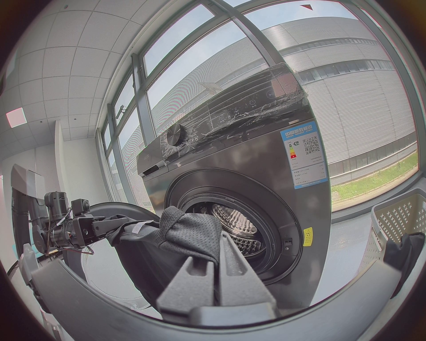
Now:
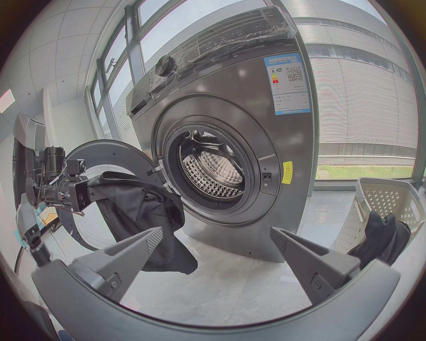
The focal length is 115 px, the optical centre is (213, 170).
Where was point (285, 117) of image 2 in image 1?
[304, 189]
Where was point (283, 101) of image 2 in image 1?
[302, 175]
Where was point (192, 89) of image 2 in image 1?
[206, 163]
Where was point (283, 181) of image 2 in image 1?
[304, 244]
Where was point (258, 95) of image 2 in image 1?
[276, 171]
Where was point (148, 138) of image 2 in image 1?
[161, 201]
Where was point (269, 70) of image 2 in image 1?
[286, 145]
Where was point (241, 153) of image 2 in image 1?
[261, 222]
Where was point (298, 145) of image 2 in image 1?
[317, 212]
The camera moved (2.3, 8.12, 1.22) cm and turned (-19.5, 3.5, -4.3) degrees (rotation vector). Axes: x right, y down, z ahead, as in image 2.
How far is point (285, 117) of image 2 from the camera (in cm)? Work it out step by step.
Same point in image 1: (304, 189)
Lens distortion: too large to triangulate
Depth ≈ 17.8 cm
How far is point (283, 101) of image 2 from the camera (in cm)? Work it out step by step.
Same point in image 1: (302, 175)
Lens distortion: too large to triangulate
Depth ≈ 16.7 cm
